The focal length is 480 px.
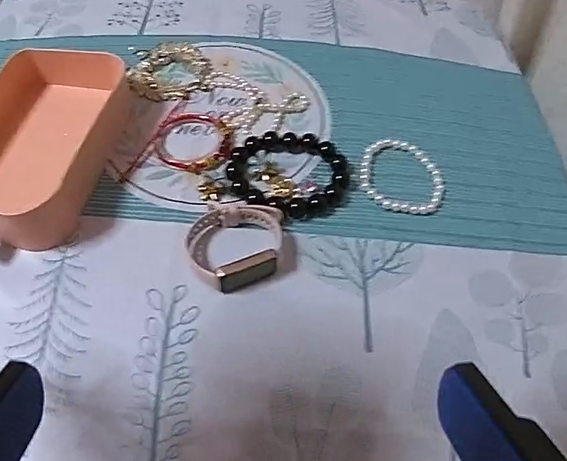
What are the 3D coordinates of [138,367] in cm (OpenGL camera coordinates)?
(-9.1, -8.7, -28.2)

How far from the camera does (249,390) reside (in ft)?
0.920

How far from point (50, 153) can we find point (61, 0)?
0.886ft

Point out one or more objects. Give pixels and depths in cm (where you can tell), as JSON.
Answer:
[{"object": "empty pink tray", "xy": [28, 150], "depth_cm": 36.5}, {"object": "white pearl bracelet", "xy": [400, 174]}, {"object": "red cord bracelet", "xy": [197, 143]}, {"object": "black bead bracelet", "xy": [290, 174]}, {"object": "pink wristband watch", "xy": [239, 250], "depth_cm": 33.2}]

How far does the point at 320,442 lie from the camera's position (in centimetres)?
26.7

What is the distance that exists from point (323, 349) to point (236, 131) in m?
0.195

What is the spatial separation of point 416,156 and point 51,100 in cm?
33.5

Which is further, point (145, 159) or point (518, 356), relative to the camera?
point (145, 159)

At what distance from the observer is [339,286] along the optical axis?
0.322 metres

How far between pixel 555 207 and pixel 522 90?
15.4 cm

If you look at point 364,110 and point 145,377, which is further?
point 364,110

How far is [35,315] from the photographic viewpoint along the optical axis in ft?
0.958

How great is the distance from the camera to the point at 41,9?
0.487m

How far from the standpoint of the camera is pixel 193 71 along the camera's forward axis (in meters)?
0.428

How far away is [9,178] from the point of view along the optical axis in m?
0.349

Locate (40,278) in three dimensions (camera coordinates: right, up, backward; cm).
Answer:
(-17.2, -3.5, -30.7)

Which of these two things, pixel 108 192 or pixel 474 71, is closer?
pixel 108 192

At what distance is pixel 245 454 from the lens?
0.852 feet
